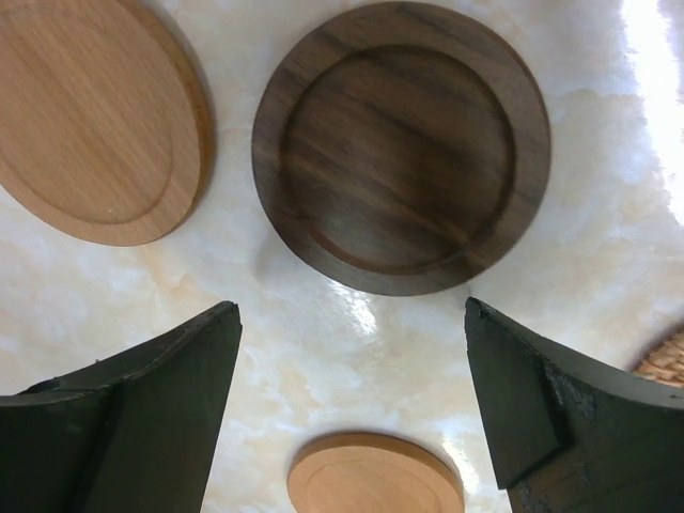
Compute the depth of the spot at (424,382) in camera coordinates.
About 0.173 m.

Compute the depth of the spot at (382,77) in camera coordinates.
About 0.116 m.

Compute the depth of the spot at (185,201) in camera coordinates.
About 0.143 m.

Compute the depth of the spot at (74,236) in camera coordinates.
About 0.159 m.

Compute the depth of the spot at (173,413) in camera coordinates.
About 0.096 m.

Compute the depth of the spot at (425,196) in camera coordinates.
About 0.129 m.

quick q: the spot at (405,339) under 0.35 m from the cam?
Yes.

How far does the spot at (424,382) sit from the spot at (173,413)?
About 0.107 m.

